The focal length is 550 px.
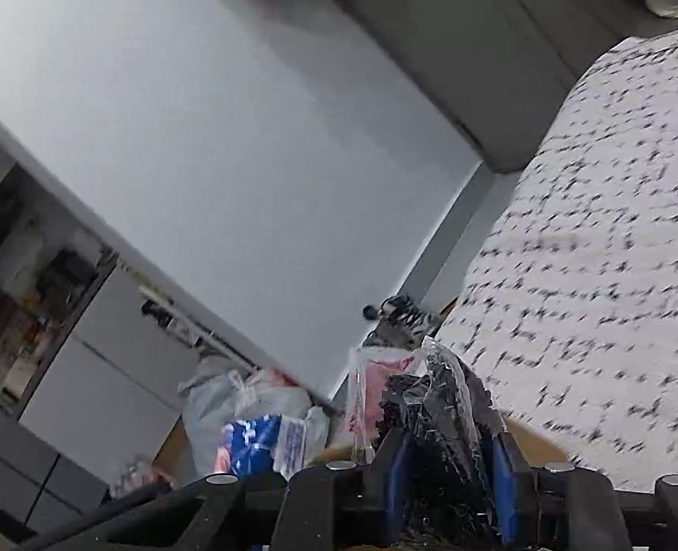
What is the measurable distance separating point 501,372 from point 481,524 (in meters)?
0.293

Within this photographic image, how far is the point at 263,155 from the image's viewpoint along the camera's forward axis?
4.621 feet

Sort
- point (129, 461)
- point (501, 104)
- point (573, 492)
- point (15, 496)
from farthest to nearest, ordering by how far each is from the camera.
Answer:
point (15, 496)
point (129, 461)
point (501, 104)
point (573, 492)

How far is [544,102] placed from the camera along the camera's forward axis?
1380 millimetres

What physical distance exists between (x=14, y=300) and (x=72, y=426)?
0.775 meters

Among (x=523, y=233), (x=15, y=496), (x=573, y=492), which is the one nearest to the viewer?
(x=573, y=492)

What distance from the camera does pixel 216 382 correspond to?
1538 mm

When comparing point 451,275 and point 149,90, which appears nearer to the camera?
point 149,90

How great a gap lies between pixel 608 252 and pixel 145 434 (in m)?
2.385

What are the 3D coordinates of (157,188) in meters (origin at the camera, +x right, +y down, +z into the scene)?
(-0.450, -0.211, 1.285)

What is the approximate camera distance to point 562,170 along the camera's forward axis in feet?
1.655

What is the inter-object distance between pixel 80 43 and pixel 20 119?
23.5 centimetres

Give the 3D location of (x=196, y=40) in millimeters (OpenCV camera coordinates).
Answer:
(-395, -609, 1324)

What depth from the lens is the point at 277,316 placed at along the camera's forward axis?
140.8 centimetres

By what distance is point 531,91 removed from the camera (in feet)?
4.498

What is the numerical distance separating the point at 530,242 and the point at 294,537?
0.445m

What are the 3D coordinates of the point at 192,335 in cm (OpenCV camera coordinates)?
(-44.6, 17.3, 161.3)

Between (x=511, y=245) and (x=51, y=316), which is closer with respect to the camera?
(x=511, y=245)

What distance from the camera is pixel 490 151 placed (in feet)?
5.536

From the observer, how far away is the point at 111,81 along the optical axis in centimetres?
122.8

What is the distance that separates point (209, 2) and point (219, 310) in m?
0.816

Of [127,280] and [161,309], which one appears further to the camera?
[127,280]

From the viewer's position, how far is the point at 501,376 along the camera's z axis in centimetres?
39.9
